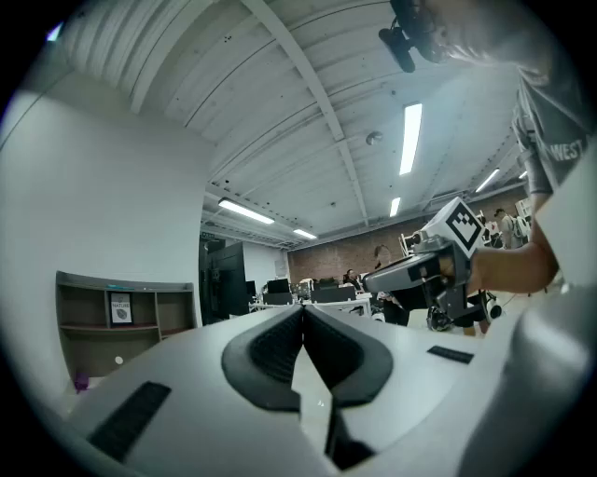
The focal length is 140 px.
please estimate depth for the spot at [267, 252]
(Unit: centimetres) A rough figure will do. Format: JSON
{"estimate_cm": 496}
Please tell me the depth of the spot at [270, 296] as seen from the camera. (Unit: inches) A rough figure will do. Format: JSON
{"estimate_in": 118}
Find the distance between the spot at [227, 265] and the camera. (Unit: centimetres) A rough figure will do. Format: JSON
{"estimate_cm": 138}
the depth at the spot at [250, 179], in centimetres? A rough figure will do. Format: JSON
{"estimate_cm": 220}
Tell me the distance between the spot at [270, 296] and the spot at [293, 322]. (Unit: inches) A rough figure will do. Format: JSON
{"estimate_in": 128}
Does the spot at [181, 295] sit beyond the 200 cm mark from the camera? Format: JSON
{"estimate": false}
